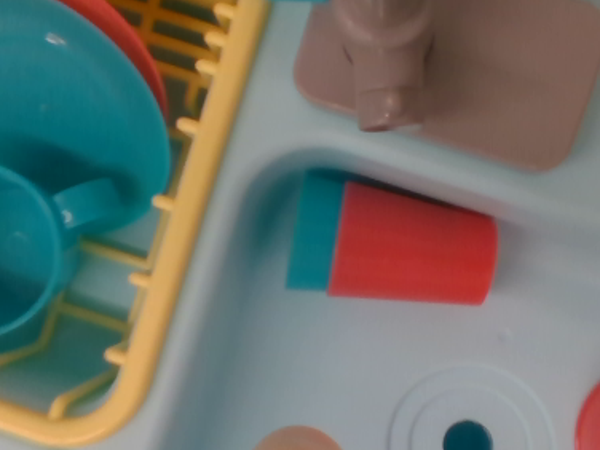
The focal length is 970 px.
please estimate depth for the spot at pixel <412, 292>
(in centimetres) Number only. 33.1
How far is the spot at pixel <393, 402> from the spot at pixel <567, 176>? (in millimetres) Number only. 113
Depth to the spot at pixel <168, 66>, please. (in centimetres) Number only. 34.3
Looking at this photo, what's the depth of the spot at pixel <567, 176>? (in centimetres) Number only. 29.3
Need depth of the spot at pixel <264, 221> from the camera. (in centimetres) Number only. 33.9
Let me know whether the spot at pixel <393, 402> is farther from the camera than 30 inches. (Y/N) N.
